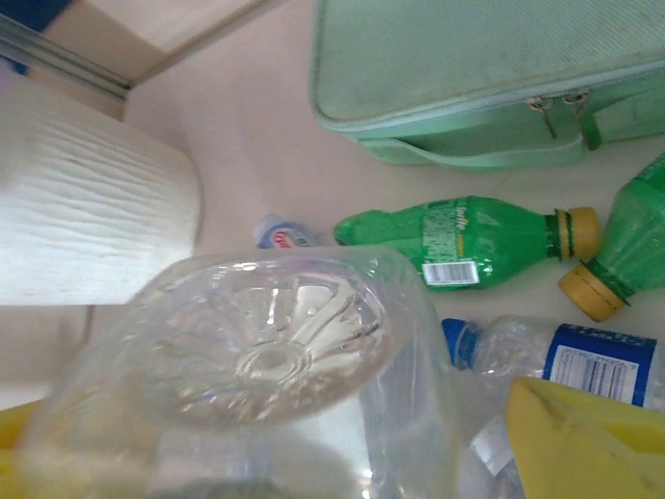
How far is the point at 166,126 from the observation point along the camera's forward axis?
0.601 m

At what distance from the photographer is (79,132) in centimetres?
39.6

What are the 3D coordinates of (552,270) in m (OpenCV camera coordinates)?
(0.142, 0.014, 0.260)

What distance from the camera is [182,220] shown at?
482 millimetres

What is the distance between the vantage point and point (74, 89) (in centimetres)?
66.7

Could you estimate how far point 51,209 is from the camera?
0.367m

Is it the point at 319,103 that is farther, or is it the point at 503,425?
the point at 319,103

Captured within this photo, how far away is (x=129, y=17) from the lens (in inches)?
22.68

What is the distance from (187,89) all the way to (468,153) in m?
0.473

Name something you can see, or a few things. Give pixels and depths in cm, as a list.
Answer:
- mint-green zip case (488, 74): 21.4 cm
- blue-labelled bottle (597, 363): 19.4 cm
- green bottle (457, 244): 24.1 cm

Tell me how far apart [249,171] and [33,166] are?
0.202 meters

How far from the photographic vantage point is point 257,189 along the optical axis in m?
0.451

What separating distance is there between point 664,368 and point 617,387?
0.020m

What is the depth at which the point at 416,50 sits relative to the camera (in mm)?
246

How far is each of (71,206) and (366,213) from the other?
0.285 metres

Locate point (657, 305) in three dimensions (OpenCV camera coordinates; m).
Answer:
(0.182, 0.031, 0.225)

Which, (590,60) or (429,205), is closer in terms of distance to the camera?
(590,60)

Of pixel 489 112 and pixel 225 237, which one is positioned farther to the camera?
pixel 225 237
